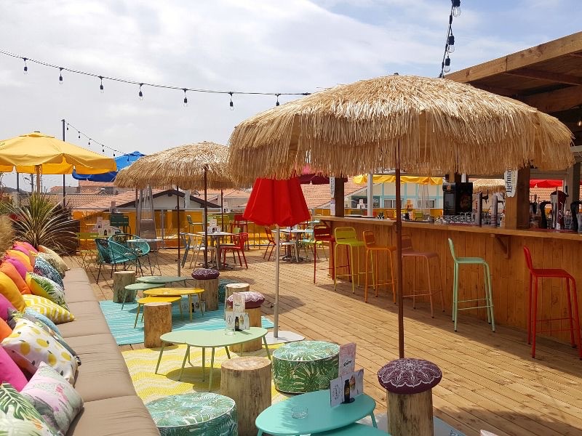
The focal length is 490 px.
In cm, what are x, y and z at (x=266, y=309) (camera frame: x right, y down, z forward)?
(-32, 120, 640)

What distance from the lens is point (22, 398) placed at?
1711 millimetres

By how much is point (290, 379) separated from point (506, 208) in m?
3.23

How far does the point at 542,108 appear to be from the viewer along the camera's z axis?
6.05m

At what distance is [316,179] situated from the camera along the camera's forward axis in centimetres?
1079

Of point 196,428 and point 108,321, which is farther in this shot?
point 108,321

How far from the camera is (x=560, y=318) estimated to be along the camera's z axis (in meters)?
4.46

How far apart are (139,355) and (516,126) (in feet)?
12.0

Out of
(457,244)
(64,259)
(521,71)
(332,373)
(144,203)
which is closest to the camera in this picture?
(332,373)

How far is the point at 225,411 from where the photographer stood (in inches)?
97.0

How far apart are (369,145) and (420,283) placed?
4493mm

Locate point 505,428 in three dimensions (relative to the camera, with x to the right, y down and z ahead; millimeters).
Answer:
(1282, 1260, 2938)

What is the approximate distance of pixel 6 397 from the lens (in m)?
1.64

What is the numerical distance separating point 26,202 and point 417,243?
749 centimetres

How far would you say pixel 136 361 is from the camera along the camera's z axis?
4.33 meters

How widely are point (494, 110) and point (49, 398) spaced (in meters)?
2.52

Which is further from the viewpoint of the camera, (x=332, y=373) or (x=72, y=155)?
(x=72, y=155)

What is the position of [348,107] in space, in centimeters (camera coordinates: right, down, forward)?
(30, -58, 259)

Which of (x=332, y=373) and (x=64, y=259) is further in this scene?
(x=64, y=259)

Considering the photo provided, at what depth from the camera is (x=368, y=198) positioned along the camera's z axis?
426 inches

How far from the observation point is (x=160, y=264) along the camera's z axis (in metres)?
10.5

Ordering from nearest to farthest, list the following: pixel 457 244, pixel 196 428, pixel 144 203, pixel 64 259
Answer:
pixel 196 428 < pixel 457 244 < pixel 64 259 < pixel 144 203

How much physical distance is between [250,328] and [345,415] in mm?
1837
